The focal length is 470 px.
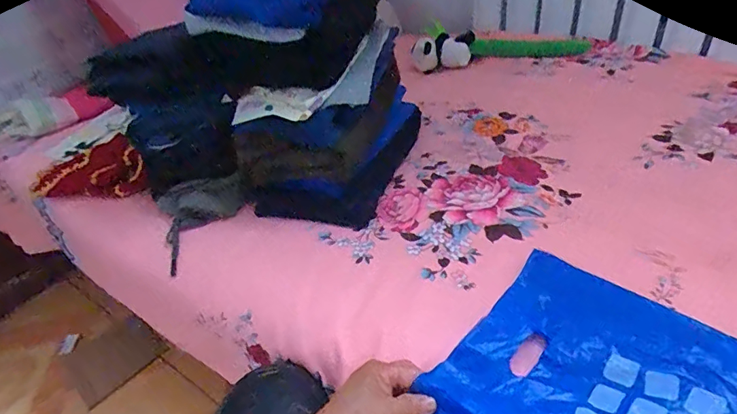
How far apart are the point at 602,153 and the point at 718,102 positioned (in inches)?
9.48

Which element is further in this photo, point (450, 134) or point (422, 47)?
point (422, 47)

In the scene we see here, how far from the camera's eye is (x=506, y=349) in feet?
1.496

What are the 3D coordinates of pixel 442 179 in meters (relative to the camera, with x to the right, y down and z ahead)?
(0.108, -0.041, 0.689)

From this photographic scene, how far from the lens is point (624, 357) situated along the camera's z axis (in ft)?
1.435

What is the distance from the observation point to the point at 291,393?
21.04 inches

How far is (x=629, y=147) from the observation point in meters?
0.718

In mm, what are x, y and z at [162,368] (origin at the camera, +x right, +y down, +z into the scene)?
(-452, 353, 1035)

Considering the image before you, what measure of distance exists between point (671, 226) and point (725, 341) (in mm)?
197

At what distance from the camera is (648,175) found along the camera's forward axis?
66.9cm

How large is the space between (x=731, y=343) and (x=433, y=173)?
40.3cm

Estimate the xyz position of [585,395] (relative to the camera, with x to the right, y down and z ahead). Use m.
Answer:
(0.194, 0.169, 0.423)

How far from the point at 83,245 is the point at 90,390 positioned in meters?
0.301

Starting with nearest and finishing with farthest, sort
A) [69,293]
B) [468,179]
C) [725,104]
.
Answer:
[468,179] < [725,104] < [69,293]

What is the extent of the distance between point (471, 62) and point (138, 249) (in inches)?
32.18

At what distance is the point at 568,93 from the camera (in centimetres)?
83.4

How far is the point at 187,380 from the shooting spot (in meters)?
1.057

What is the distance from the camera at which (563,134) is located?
0.767 m

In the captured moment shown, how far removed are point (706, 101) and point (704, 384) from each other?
56.7cm

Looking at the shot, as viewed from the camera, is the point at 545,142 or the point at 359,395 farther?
the point at 545,142

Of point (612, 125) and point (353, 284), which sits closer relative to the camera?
point (353, 284)

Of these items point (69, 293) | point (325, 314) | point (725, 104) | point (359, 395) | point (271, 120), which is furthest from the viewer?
point (69, 293)

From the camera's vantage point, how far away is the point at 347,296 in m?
0.551
